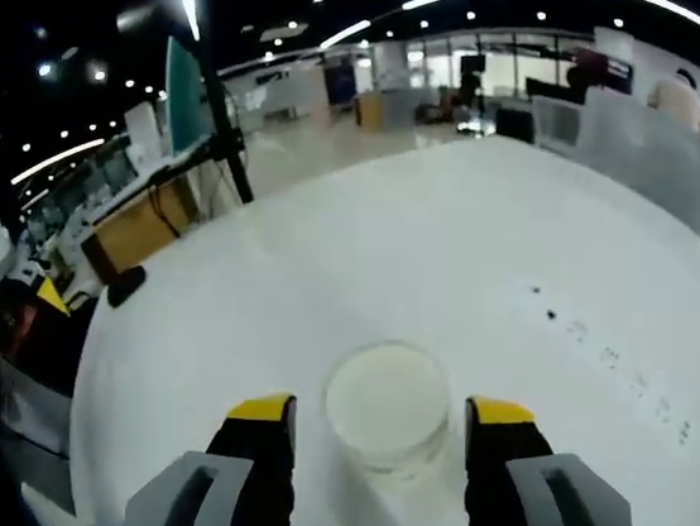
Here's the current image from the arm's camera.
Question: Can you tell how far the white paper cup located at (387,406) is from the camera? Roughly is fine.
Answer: About 8 centimetres.

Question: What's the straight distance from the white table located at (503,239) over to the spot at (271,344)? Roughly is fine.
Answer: Close to 28 centimetres.

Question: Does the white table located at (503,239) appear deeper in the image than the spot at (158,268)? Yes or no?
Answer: No

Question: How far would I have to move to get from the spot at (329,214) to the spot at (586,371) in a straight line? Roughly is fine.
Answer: 38 centimetres or so.

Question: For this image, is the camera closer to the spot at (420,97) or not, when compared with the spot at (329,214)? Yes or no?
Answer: No

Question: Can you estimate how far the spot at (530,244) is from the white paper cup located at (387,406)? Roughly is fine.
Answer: That's roughly 28 centimetres.

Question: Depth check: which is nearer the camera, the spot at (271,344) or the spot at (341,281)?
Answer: The spot at (271,344) sits closer.

